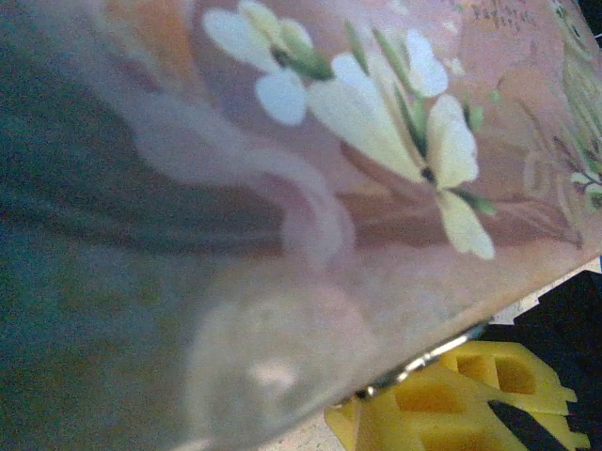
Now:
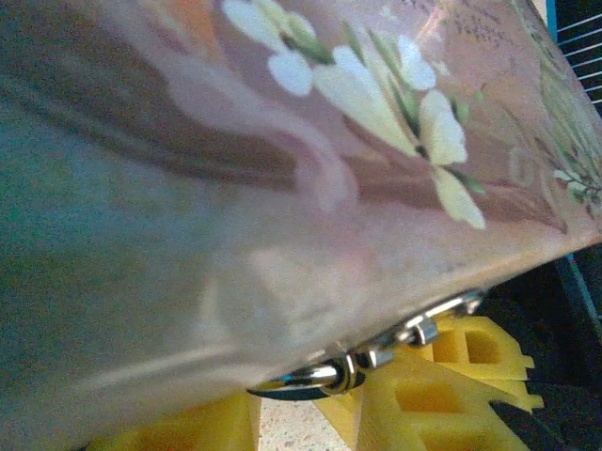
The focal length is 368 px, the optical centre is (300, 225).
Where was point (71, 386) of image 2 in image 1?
out of view
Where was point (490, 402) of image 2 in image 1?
on the gripper
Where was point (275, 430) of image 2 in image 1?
out of view
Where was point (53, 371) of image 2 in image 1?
out of view
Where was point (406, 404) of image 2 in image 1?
on the gripper
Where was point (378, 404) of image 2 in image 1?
on the gripper
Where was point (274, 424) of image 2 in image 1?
out of view
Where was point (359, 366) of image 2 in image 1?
on the gripper
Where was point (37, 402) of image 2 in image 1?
out of view
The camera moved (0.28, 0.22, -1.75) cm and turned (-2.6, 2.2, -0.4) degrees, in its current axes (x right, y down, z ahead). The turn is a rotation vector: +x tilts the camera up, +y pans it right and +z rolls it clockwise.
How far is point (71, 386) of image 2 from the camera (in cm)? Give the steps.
Match in image 1: out of view, so can't triangulate
Estimated depth ≈ 4.3 cm
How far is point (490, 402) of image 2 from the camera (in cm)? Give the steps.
Match in image 1: it moves with the camera, so can't triangulate
Estimated depth ≈ 6.1 cm
